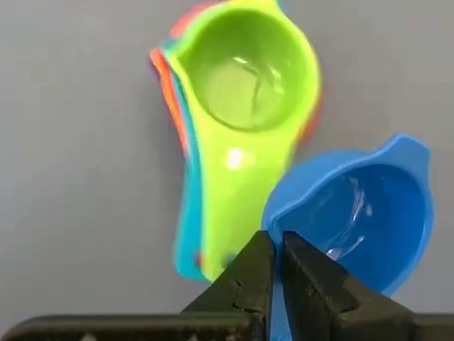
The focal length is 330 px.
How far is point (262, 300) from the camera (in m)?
0.063
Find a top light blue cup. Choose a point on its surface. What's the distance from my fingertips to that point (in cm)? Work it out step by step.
Where the fingertips would meet: at (277, 245), depth ≈ 11.0 cm
Top light blue cup: at (351, 198), depth ≈ 13.3 cm
Forward = object depth - fingertip depth = 13.3 - 11.0 = 2.3 cm
Right of the fingertips ≈ 3.2 cm
Down from the fingertips ≈ -1.5 cm
Distance = √(forward² + right² + down²) = √(2.3² + 3.2² + (-1.5)²) = 4.2 cm
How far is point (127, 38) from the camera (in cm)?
20.4
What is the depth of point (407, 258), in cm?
11.9
